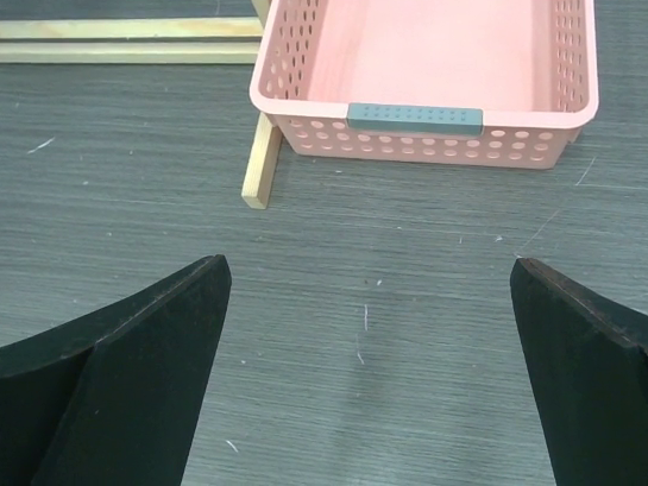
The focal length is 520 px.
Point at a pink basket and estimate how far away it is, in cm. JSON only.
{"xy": [426, 58], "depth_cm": 41.6}
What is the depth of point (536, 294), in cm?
12.7
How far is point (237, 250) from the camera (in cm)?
37.0
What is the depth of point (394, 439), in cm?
31.0
